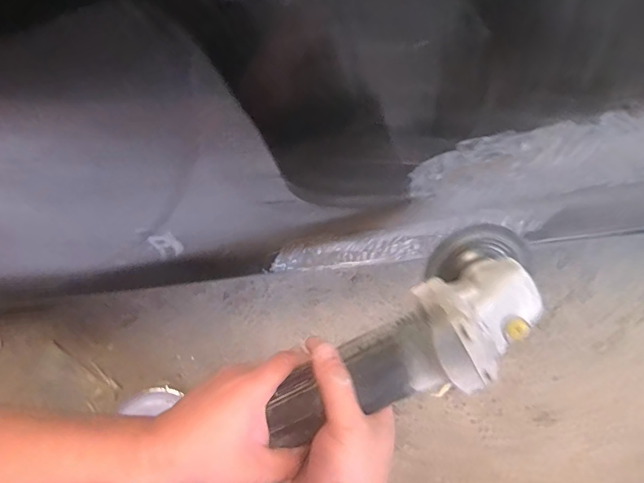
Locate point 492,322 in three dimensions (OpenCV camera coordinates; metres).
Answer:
(0.124, 0.059, 0.321)

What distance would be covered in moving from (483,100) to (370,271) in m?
0.666

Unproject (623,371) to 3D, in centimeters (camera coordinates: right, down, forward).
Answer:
(59.9, 25.8, 88.1)

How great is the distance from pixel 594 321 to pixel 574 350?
85 millimetres

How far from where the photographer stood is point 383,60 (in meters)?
0.250

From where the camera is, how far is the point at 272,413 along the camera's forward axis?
0.337m

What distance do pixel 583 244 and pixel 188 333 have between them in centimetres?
88.9

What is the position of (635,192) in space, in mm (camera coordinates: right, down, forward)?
(371, -58, 525)

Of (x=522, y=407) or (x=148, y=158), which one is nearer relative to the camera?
(x=148, y=158)

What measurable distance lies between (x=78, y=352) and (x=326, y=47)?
80.9cm

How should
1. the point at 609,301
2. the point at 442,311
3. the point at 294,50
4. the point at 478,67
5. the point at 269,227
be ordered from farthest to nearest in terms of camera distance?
the point at 609,301 → the point at 269,227 → the point at 442,311 → the point at 478,67 → the point at 294,50

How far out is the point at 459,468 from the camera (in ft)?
2.603

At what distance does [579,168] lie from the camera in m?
0.422

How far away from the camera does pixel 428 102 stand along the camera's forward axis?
28.4 cm

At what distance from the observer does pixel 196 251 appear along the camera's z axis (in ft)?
1.569

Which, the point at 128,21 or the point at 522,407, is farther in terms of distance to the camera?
the point at 522,407

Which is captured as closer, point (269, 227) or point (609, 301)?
point (269, 227)

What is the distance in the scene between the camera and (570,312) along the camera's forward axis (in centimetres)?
93.0

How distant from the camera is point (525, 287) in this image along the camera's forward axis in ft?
1.081

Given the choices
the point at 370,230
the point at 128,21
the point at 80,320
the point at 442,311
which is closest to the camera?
the point at 128,21

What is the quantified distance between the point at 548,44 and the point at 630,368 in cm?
86.8

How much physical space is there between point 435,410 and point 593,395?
314 mm

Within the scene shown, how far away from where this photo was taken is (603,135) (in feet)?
1.198
